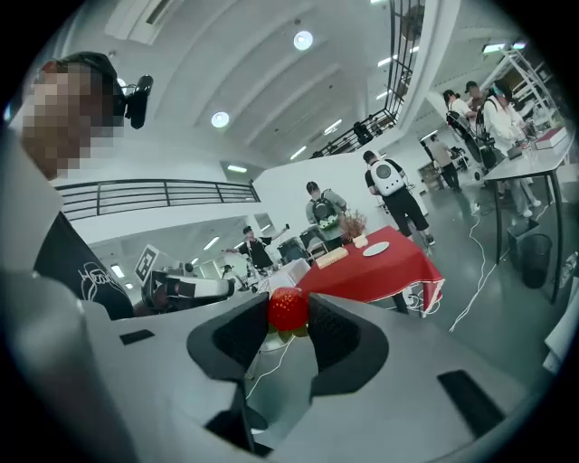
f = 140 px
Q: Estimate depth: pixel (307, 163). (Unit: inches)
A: About 156.0 in
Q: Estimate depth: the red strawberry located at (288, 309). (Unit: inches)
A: About 3.7 in
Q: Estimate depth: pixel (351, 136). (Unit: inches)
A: About 176.0 in
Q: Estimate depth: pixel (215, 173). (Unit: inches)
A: About 160.7 in
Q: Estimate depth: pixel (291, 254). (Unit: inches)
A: About 138.4 in
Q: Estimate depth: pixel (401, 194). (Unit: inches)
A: About 57.3 in
